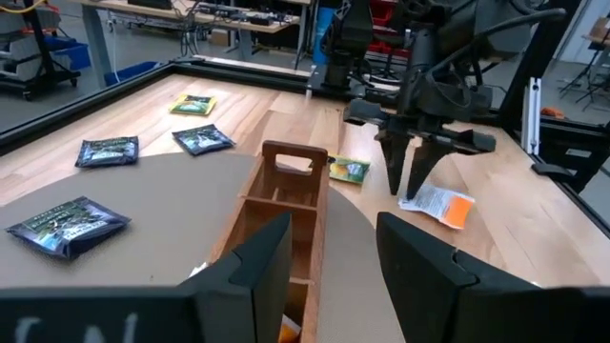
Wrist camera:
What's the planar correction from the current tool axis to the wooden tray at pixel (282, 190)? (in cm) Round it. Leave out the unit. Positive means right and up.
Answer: [-4, -8]
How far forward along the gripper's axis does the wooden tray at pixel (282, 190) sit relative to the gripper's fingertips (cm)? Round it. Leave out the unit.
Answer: 22
